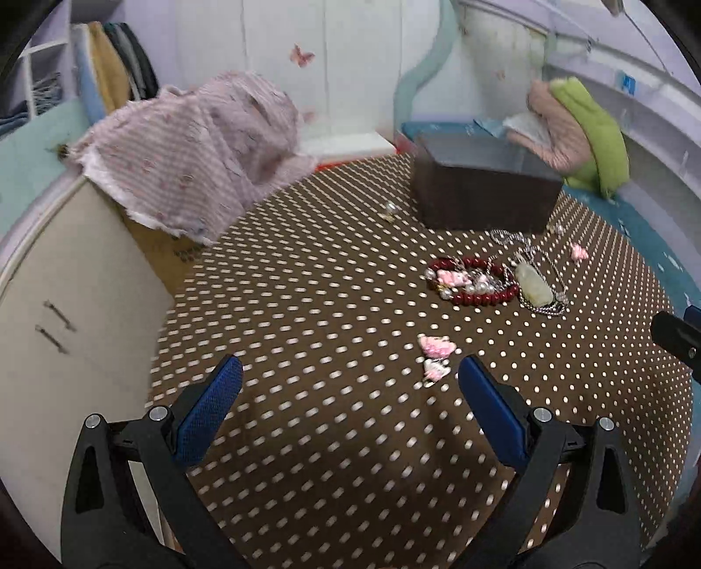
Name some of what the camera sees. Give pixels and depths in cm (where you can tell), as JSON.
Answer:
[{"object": "pale jade pendant", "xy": [534, 285], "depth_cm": 18.1}, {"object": "dark brown open box", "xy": [484, 192], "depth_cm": 20.6}, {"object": "red bead bracelet", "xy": [475, 285]}, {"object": "pink striped cloth", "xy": [197, 145], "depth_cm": 56.0}, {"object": "dotted brown tablecloth", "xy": [329, 306], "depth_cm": 18.6}]

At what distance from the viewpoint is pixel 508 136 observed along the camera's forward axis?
1.147 metres

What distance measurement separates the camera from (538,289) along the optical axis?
0.584 ft

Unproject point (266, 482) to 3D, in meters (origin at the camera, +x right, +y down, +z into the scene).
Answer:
(-0.045, 0.106, 0.108)

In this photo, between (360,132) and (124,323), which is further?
(360,132)

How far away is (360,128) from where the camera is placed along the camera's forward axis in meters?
1.350

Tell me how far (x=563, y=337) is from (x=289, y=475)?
20.6 cm

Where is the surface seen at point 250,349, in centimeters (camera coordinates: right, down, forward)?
(-6.6, 4.4, 16.4)

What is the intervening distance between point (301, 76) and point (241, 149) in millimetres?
706

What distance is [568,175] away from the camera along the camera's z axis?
0.899 m

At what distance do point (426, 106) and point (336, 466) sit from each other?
1.677 metres

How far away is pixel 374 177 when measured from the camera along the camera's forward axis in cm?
31.3

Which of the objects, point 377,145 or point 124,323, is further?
point 377,145

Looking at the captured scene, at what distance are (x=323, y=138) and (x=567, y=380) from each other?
4.951ft

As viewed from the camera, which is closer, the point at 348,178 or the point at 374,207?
the point at 374,207

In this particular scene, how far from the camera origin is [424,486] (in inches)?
4.12

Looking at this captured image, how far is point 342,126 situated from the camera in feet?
4.343

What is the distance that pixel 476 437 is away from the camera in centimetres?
11.9
